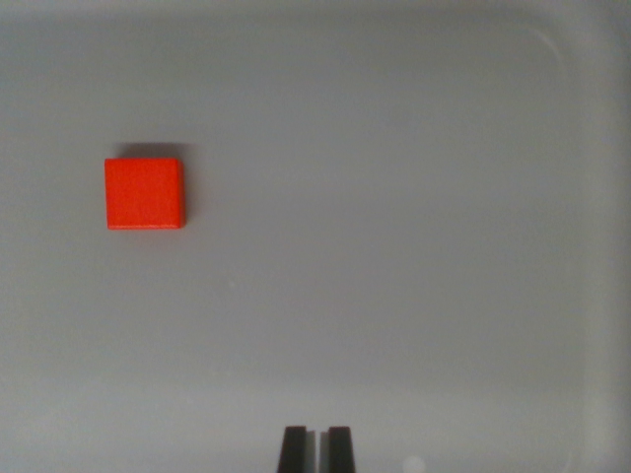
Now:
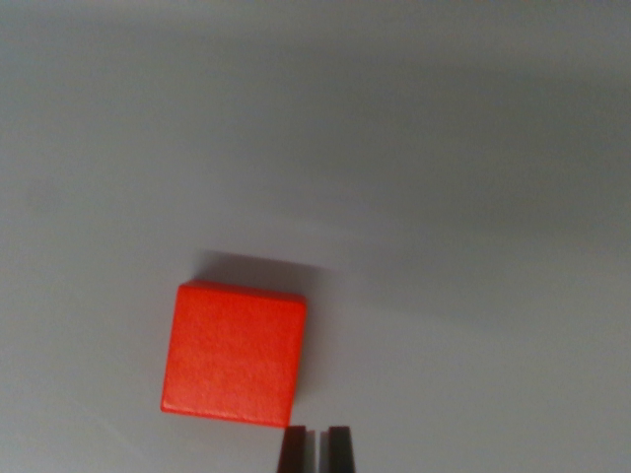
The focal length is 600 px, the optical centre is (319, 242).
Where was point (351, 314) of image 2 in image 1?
[209, 168]
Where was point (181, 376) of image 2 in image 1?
[116, 209]
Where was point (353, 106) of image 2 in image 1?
[189, 49]
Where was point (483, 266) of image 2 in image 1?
[279, 129]
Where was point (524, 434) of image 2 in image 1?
[317, 220]
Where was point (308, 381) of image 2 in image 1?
[192, 210]
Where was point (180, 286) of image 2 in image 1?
[105, 160]
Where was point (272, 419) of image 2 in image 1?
[169, 224]
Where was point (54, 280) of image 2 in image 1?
[37, 174]
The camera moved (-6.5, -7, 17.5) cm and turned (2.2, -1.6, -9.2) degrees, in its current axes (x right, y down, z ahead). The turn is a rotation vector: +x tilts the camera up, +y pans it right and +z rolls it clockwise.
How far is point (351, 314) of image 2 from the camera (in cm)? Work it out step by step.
Match in image 1: (209, 168)
Lens distortion: small
With the camera's turn undone = (209, 168) rotated by (-2.2, 1.6, 9.2) degrees = (238, 176)
Parallax in y = 176 − 314 = -138 px
Pixels from centre = 176 − 242 = -66 px
Depth = (focal length × move down − pixels from centre × move ahead) / parallax = (600 × (-7) − (-66) × 17.5) / (-138) = (-4200 − (-1155)) / (-138) = -3045 / (-138) = 22.1 cm
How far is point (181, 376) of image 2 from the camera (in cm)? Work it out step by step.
Match in image 1: (116, 209)
Lens distortion: small
With the camera's turn undone = (116, 209) rotated by (-2.2, 1.6, 9.2) degrees = (141, 202)
Parallax in y = 202 − 376 = -174 px
Pixels from centre = 202 − 242 = -40 px
Depth = (focal length × move down − pixels from centre × move ahead) / parallax = (600 × (-7) − (-40) × 17.5) / (-174) = (-4200 − (-700)) / (-174) = -3500 / (-174) = 20.1 cm
